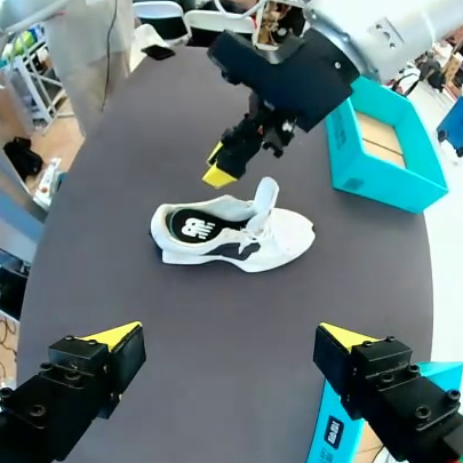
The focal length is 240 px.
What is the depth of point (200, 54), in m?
0.694
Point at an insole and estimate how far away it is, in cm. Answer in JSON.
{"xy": [193, 226], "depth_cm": 38.3}
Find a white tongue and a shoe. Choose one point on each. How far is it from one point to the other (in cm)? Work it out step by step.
White tongue: at (266, 193), depth ~ 34.2 cm
Shoe: at (254, 236), depth ~ 36.7 cm
Gap in the image plane ~ 6.3 cm
Depth gap = 36.7 - 34.2 = 2.5 cm
Total distance = sqrt(gap in the image plane**2 + depth gap**2) = sqrt(6.3**2 + 2.5**2) = 6.8 cm
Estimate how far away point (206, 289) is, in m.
0.425
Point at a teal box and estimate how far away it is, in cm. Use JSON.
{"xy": [412, 188], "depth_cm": 44.4}
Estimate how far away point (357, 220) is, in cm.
50.7
